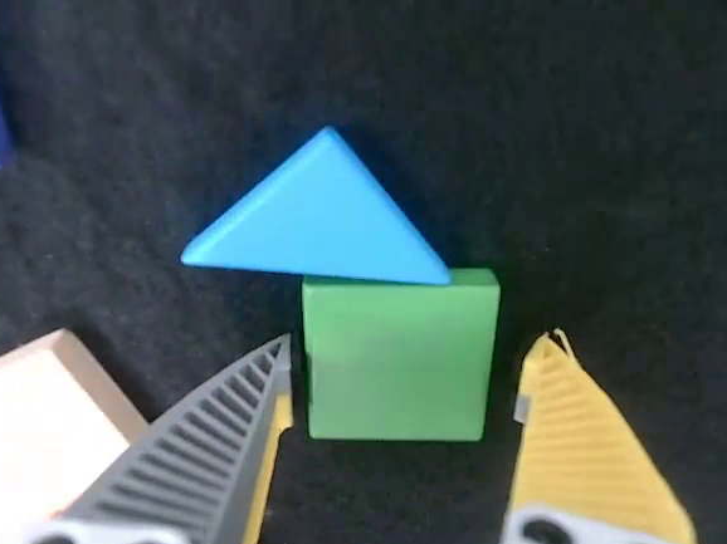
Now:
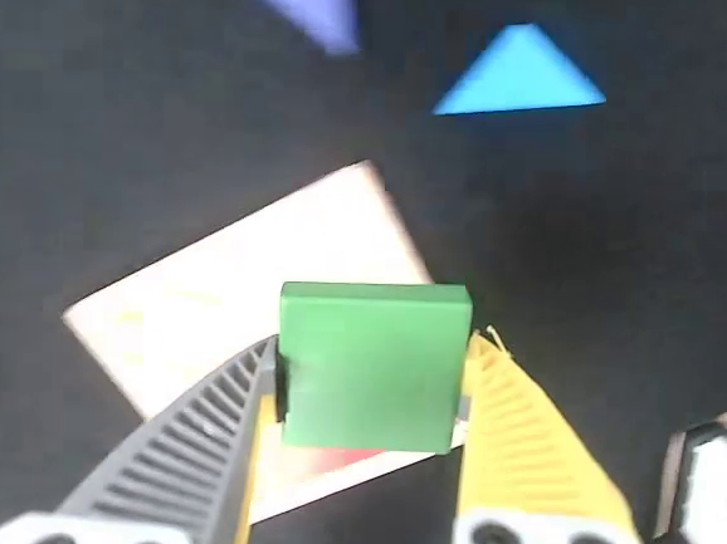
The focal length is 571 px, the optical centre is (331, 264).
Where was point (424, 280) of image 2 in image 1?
hidden
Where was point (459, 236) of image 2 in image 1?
hidden
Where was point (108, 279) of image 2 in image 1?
out of view
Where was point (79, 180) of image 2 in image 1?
out of view
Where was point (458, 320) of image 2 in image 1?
moved
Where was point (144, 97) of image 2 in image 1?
out of view
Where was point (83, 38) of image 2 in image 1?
out of view
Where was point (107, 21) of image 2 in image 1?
out of view
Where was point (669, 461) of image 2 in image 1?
out of view
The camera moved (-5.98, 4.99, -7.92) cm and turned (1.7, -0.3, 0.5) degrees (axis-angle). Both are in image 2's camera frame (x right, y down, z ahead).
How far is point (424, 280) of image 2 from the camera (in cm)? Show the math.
In image 1: hidden, so can't triangulate
Depth ≈ 20.7 cm
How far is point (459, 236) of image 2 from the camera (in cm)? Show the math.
In image 1: hidden, so can't triangulate
Depth ≈ 20.2 cm
